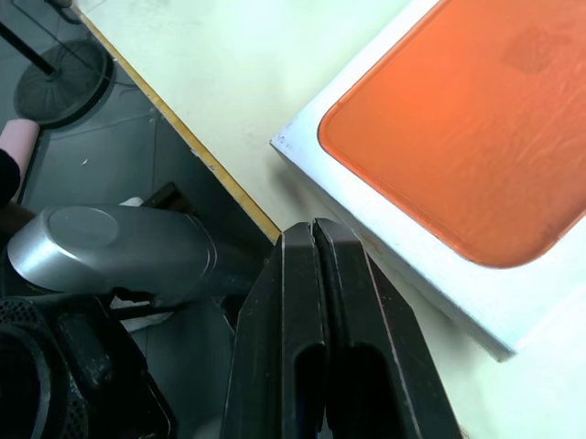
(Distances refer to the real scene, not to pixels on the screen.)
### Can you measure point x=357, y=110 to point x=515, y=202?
Close to 6.2 cm.

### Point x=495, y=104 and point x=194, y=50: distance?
17.4 cm or so.

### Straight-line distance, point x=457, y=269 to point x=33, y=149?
Roughly 120.3 cm.

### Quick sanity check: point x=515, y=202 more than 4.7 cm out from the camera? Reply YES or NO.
YES.

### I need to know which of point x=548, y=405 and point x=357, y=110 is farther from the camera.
The more distant is point x=357, y=110.

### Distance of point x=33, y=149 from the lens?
It's roughly 100.9 cm from the lens.

